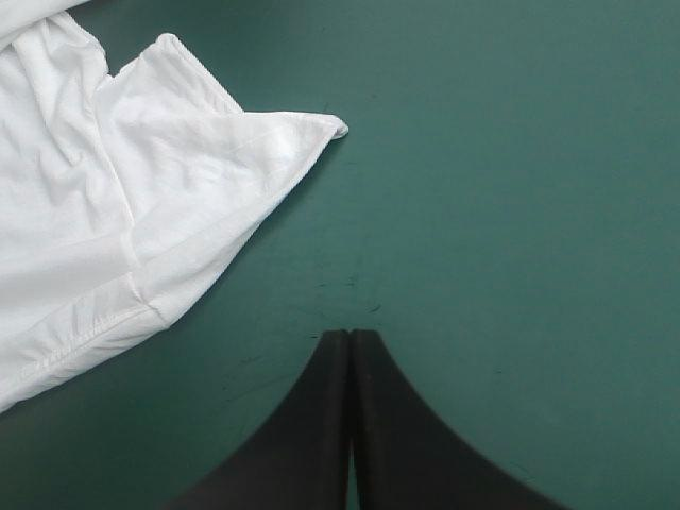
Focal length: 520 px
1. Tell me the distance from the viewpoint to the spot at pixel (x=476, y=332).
Approximately 34.9 centimeters.
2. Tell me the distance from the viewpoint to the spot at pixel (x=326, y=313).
Approximately 35.1 centimeters.
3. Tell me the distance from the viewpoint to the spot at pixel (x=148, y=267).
Approximately 34.1 centimeters.
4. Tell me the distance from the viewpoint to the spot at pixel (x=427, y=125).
Approximately 38.2 centimeters.
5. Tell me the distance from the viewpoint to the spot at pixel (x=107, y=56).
Approximately 39.4 centimeters.
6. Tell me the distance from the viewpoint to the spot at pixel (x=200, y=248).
Approximately 33.9 centimeters.
